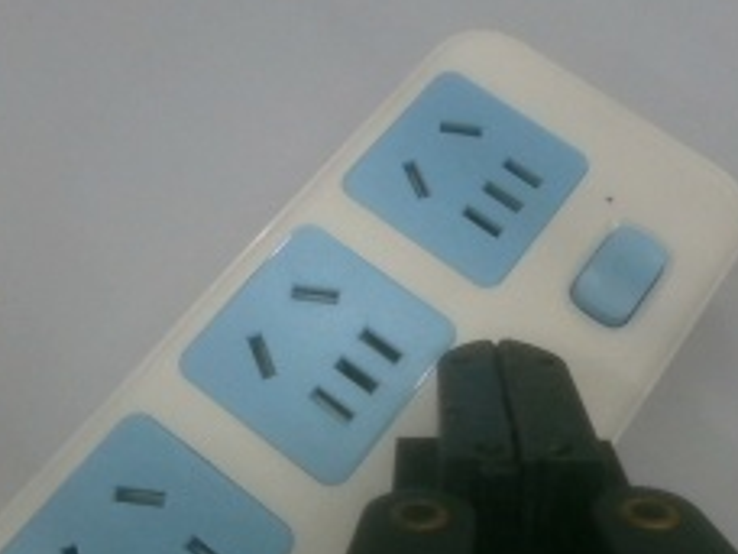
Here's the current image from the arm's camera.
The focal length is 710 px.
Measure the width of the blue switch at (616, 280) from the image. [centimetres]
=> 1.1
